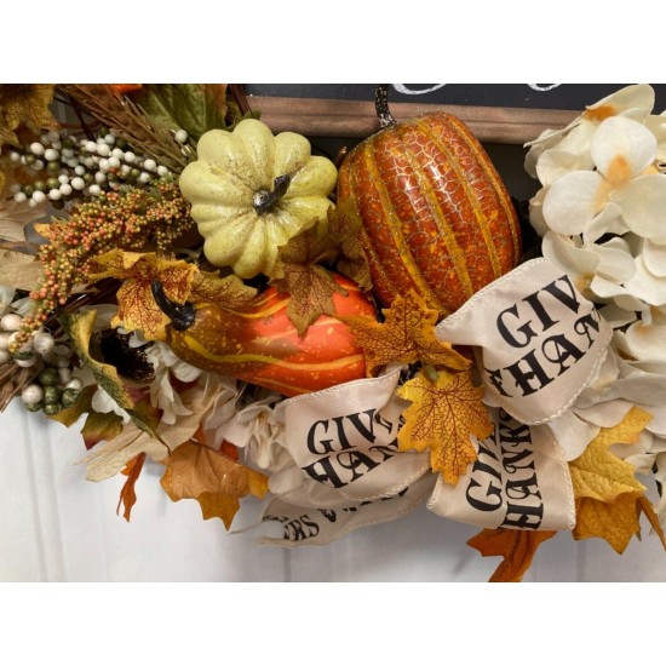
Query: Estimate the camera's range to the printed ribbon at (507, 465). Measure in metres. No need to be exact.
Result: Around 0.55 m.
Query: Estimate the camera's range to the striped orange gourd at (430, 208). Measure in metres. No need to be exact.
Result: Around 0.51 m.
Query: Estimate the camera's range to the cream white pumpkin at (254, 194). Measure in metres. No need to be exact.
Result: Around 0.51 m.
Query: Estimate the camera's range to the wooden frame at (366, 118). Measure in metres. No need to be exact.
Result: Around 0.56 m.
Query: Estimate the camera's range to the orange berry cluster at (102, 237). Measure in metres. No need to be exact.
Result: Around 0.50 m.
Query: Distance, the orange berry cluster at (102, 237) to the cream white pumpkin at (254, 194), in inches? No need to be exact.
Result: Best guess: 3 in.
